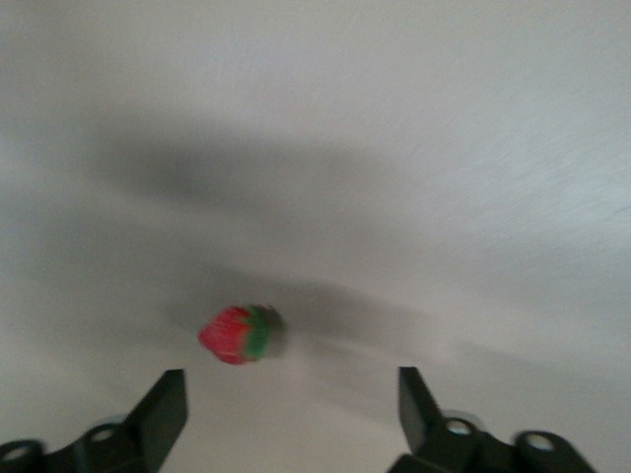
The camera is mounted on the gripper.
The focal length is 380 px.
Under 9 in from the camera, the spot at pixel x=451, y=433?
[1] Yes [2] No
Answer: 1
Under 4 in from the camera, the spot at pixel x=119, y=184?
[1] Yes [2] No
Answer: 2
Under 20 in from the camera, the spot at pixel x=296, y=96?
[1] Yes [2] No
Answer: 1
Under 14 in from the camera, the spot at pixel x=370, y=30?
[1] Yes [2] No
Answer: 1
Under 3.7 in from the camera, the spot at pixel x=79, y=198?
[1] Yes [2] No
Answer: 2
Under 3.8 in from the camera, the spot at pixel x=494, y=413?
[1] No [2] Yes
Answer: 1
